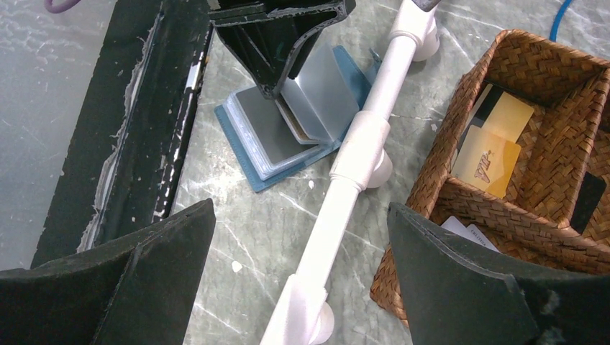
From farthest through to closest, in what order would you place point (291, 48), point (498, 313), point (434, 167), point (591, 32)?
point (591, 32) → point (434, 167) → point (291, 48) → point (498, 313)

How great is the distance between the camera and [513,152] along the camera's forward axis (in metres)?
0.31

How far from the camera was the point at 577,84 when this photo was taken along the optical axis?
0.29 metres

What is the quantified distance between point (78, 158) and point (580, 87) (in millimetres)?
495

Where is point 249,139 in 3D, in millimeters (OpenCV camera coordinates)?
(-59, -31, 304)

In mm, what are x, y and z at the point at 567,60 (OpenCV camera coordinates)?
(223, -96, 268)

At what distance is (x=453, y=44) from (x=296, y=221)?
266 millimetres

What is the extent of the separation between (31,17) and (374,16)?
1.341 feet

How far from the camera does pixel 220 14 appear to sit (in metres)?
0.21

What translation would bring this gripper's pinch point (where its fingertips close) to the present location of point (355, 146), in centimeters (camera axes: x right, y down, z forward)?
(4.3, -3.9, 11.0)

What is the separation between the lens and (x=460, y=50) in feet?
1.15

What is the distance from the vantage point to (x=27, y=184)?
317 millimetres

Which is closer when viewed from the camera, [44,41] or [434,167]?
[434,167]

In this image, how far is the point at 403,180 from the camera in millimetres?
314

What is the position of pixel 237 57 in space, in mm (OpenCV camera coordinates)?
(-56, -87, 241)

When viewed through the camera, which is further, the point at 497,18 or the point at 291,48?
the point at 497,18

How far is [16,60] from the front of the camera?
35.5 centimetres

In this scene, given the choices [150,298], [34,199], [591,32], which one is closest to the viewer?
[150,298]

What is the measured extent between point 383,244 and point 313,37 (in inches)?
7.78

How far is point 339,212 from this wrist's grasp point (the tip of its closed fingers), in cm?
10.8

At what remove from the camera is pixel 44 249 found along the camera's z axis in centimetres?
29.9

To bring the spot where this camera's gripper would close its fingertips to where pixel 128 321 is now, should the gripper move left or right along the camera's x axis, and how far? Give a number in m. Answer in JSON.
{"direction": "left", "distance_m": 0.042}

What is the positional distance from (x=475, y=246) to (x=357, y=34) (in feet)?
1.06

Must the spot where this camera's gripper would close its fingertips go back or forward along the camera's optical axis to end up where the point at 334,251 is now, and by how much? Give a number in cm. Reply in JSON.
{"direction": "forward", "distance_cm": 9.8}

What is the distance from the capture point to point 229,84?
346mm

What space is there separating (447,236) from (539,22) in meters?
0.39

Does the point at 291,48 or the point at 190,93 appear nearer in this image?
the point at 291,48
